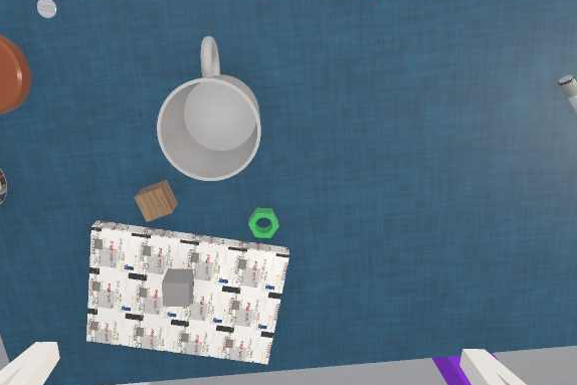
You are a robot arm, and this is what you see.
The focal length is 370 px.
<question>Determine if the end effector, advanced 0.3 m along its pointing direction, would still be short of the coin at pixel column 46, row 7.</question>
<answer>Yes</answer>
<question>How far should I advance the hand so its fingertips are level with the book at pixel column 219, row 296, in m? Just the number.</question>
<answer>0.339</answer>
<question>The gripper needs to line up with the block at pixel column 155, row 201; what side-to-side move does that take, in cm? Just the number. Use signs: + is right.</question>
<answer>-11.9</answer>
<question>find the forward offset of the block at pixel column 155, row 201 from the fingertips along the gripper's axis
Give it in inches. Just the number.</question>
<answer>12.8</answer>
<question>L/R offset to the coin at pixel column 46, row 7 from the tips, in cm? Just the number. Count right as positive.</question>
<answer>-23.0</answer>
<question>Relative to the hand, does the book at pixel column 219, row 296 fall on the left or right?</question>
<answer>left</answer>
